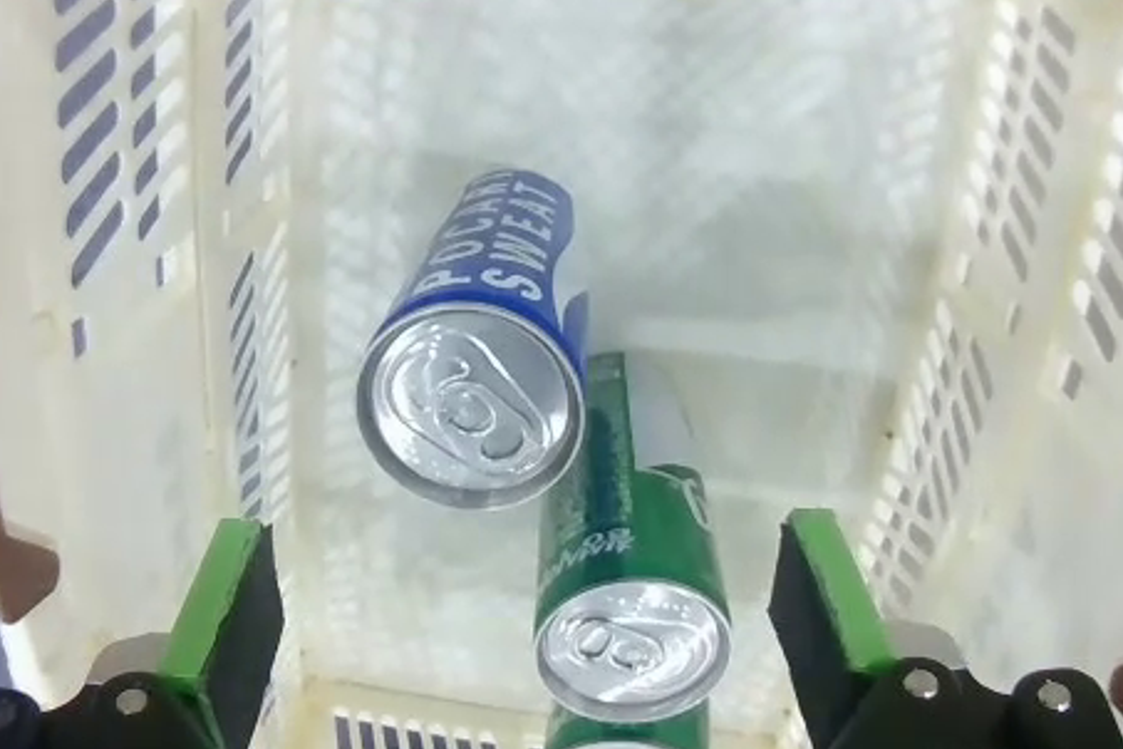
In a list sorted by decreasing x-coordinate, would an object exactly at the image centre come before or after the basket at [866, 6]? after
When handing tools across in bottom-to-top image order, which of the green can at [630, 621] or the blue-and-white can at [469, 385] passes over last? the blue-and-white can
